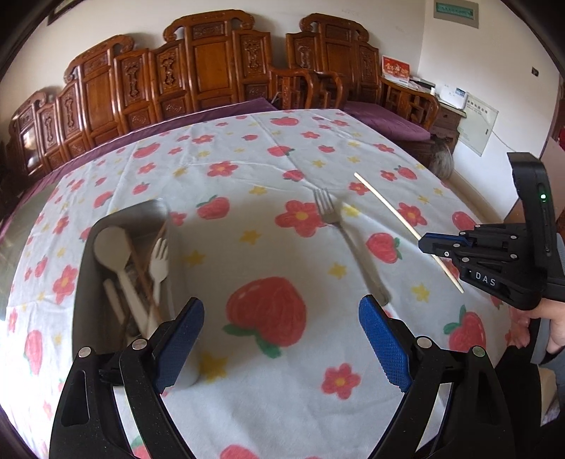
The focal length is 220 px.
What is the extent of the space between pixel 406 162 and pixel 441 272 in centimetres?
30.0

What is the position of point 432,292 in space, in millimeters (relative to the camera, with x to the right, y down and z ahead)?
(183, 64, 213)

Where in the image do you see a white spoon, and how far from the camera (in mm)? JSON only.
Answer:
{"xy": [112, 247], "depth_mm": 212}

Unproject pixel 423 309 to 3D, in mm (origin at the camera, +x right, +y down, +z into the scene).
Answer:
(161, 78, 201)

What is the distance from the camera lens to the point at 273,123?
52.1cm

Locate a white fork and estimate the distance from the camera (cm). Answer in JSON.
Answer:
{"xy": [159, 264], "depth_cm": 21.7}

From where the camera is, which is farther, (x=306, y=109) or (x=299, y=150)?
(x=306, y=109)

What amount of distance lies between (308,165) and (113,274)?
1.174 ft

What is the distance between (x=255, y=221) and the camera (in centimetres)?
28.2

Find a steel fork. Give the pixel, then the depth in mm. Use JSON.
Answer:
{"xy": [349, 243], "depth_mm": 261}

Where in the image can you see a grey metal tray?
[84, 268]

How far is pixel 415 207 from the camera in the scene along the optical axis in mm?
314

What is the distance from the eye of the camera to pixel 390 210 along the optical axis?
0.994 feet

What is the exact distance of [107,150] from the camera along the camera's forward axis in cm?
75.2

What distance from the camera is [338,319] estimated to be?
199 mm

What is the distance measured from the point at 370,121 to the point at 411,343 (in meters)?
1.004

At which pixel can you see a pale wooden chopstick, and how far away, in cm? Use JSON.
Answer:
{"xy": [392, 208], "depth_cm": 29.5}

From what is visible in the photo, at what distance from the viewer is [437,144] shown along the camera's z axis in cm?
119.9

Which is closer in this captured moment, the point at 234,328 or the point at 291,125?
the point at 234,328

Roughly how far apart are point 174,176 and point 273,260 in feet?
0.858

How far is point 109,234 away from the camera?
8.50 inches

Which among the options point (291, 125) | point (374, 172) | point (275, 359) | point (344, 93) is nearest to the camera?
point (275, 359)
